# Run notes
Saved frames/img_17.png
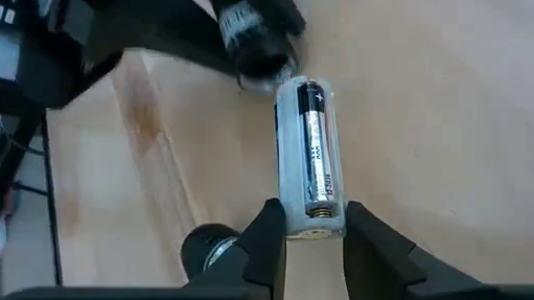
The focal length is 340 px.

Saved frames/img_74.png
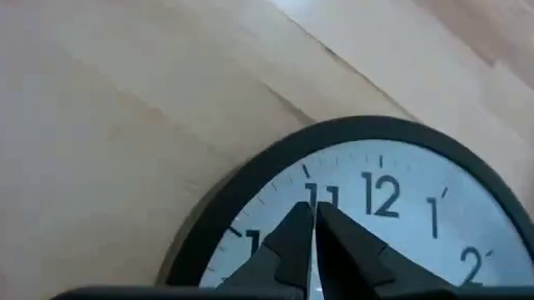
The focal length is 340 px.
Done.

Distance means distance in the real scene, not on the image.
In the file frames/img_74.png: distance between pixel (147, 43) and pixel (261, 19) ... 0.068 metres
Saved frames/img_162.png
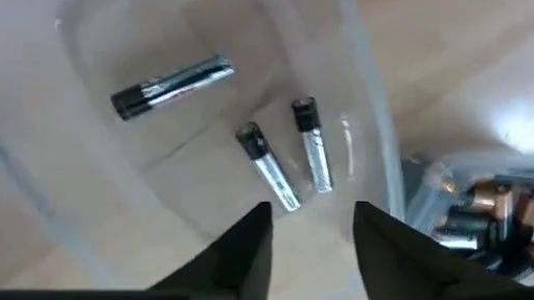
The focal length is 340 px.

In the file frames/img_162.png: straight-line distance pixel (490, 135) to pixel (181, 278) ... 0.197 metres
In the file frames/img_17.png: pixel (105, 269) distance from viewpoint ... 0.262 metres
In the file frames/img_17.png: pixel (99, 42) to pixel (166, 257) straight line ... 0.124 metres
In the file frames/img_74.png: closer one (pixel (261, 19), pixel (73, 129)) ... pixel (73, 129)
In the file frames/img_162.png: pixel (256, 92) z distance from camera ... 0.149 metres
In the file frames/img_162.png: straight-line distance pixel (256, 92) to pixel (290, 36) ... 0.027 metres
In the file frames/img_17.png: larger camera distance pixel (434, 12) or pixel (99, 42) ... pixel (99, 42)
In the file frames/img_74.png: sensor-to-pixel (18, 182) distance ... 0.158 metres
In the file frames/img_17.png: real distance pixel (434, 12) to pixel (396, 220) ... 0.075 metres
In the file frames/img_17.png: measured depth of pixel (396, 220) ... 0.113 metres
